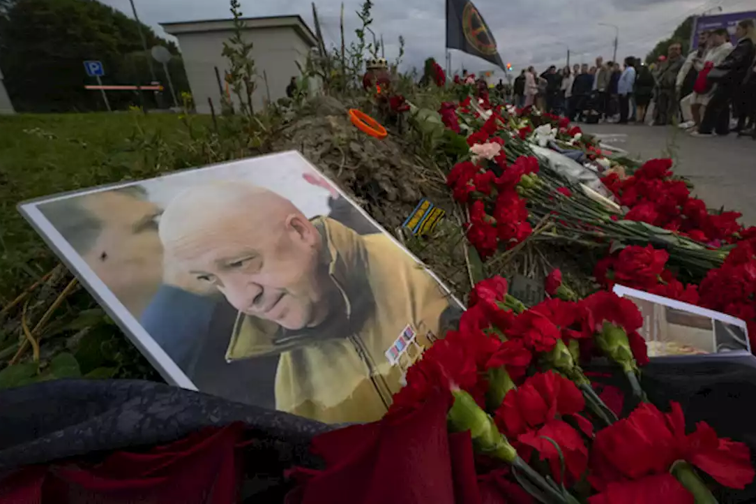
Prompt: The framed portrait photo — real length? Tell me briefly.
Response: I'd put the framed portrait photo at 29.4 centimeters.

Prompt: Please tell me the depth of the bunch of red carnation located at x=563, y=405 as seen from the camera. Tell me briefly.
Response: Maybe 22.9 centimeters.

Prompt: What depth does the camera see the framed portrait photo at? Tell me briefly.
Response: Roughly 30.6 centimeters from the viewpoint.

